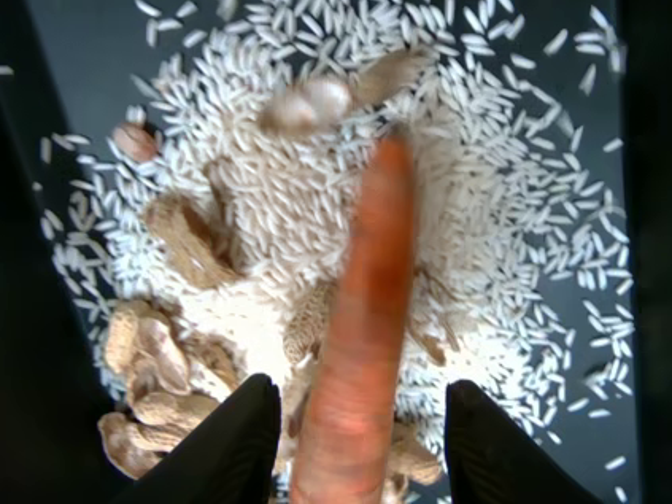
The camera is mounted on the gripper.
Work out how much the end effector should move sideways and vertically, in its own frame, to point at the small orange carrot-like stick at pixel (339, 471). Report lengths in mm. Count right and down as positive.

(-5, 39)

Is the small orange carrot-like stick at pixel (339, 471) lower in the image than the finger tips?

yes

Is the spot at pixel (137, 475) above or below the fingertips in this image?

below

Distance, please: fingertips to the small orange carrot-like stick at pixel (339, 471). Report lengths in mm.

42

